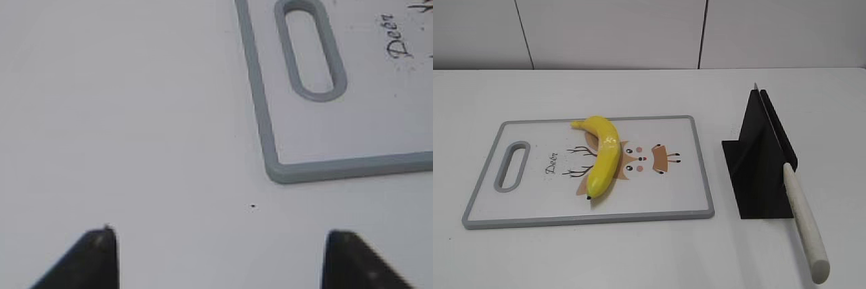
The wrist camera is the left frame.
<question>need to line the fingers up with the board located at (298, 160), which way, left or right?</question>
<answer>right</answer>
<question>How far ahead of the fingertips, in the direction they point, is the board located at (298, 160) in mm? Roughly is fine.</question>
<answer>258</answer>
